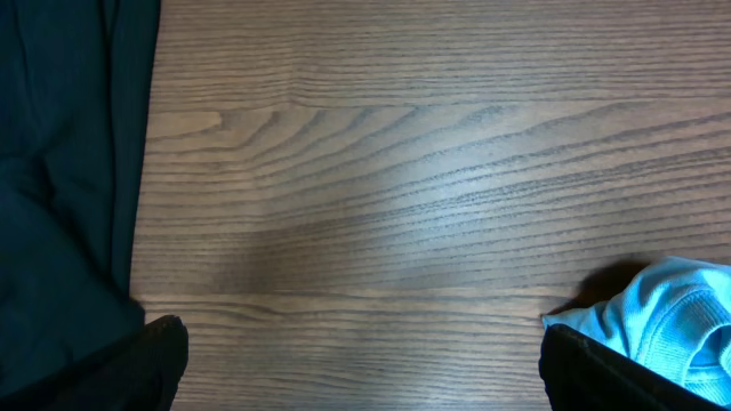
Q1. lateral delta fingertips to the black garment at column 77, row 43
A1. Left 190 millimetres

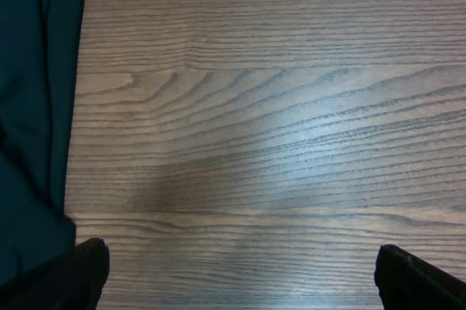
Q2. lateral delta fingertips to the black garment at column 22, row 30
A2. Left 188 millimetres

